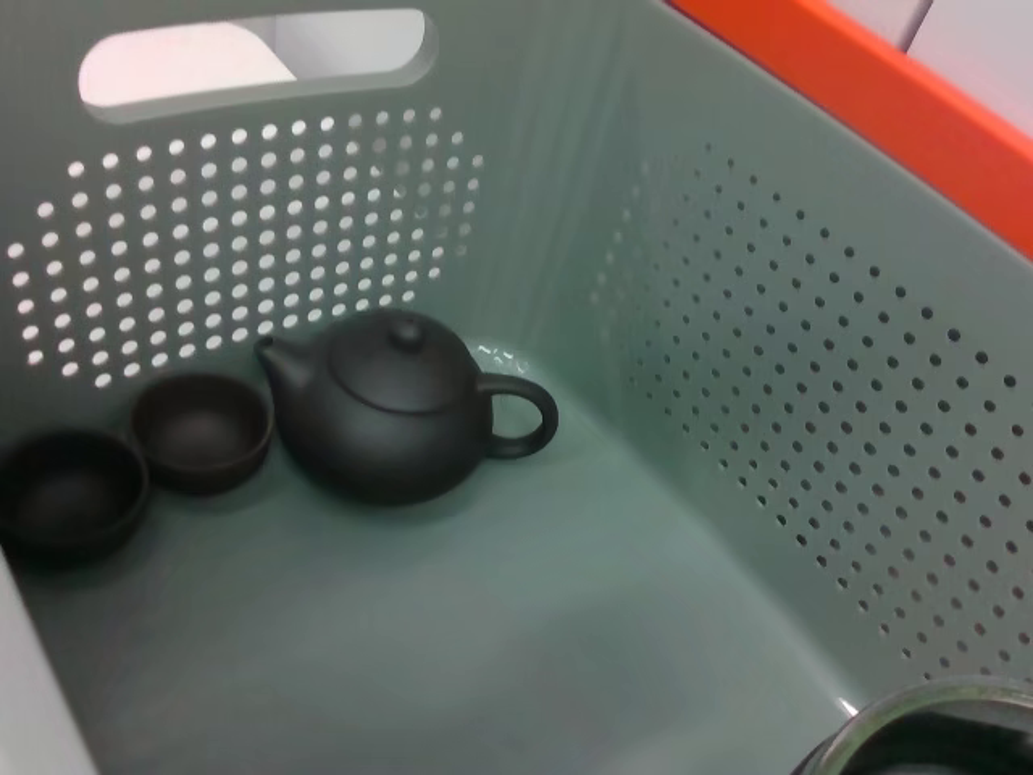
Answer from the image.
Across, is the dark teapot bigger than 4 centimetres? (Y/N)
=> Y.
Camera-to-dark teapot range? Reply in plain English.
=> Relative to the camera, the dark teapot sits at a depth of 33.6 centimetres.
Could you work out the distance between the grey-green storage bin @ (765, 532) and the dark teapot @ (381, 402)? Reply in plain English.
=> The distance from the grey-green storage bin @ (765, 532) to the dark teapot @ (381, 402) is 15.4 centimetres.
At what distance from the camera does the grey-green storage bin appear? Reply in plain English.
=> Relative to the camera, the grey-green storage bin sits at a depth of 37.4 centimetres.
